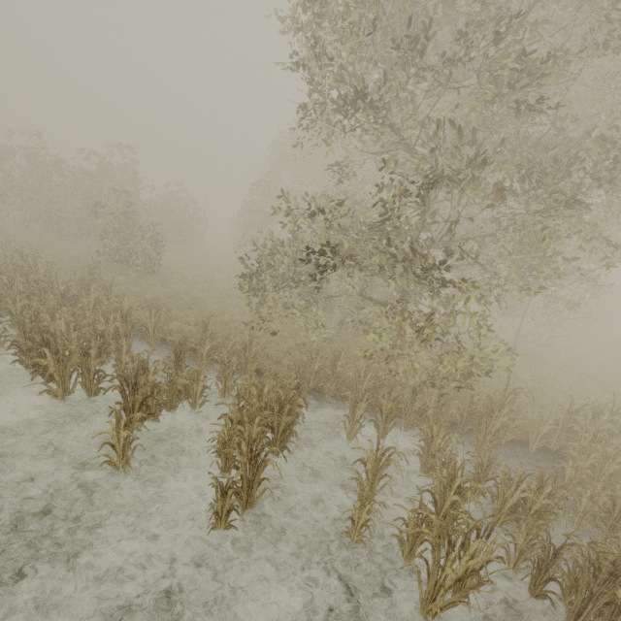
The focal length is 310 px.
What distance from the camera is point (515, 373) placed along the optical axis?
13.3m

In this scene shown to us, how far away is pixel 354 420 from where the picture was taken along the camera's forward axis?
7488 mm

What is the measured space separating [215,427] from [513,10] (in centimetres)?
1019

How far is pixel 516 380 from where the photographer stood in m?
11.7

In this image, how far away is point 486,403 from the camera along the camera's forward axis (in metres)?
7.60

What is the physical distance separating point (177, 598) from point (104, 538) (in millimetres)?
1559

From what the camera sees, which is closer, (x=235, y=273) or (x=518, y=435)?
(x=518, y=435)

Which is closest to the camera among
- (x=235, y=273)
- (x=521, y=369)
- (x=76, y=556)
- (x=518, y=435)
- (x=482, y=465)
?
(x=76, y=556)

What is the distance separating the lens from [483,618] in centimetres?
466

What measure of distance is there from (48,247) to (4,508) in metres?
19.8

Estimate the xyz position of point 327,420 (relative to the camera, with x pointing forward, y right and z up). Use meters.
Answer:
(8.56, 0.47, -3.04)

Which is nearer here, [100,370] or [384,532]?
[384,532]

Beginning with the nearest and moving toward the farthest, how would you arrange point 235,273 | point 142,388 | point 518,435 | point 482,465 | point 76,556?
1. point 76,556
2. point 482,465
3. point 142,388
4. point 518,435
5. point 235,273

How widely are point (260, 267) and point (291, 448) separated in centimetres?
471

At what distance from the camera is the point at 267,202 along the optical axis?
875 inches

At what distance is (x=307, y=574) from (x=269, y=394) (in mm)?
3186

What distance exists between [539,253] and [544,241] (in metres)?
0.24

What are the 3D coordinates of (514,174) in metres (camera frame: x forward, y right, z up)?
(6.85, 4.51, 3.01)

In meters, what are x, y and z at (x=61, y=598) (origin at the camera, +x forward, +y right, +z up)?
(4.10, -3.28, -3.80)

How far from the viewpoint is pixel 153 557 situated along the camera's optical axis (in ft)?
15.5

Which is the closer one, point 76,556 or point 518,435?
point 76,556

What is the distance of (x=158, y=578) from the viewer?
448cm

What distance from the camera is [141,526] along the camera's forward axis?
5.14m
